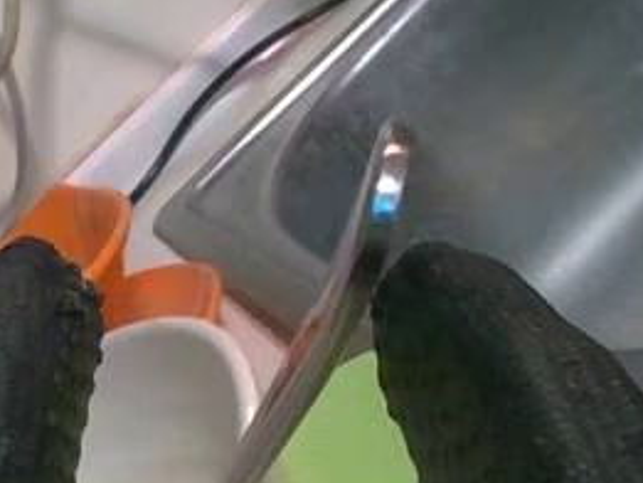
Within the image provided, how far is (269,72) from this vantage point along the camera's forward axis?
1.919 ft

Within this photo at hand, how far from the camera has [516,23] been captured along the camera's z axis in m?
0.543

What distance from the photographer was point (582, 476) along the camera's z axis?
0.223 feet

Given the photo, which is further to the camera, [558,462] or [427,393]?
[427,393]

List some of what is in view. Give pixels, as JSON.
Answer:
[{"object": "fork", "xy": [289, 378]}]

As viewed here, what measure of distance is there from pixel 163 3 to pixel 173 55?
31 mm

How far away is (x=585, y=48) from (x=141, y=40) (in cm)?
24.8

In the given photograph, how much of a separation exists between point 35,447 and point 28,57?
53.0 cm

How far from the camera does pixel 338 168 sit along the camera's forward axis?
0.497 meters

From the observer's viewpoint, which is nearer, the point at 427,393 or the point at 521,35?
the point at 427,393

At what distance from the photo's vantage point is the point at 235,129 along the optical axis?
55.5 centimetres

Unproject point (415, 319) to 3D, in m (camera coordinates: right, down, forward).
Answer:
(0.008, 0.007, 0.093)

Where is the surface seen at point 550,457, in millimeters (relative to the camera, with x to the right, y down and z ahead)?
(15, 15, 71)

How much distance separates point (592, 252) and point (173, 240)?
0.228m

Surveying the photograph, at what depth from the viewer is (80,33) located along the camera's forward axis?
57.1 centimetres

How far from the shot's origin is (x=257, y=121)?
524 millimetres

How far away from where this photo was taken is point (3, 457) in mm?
65
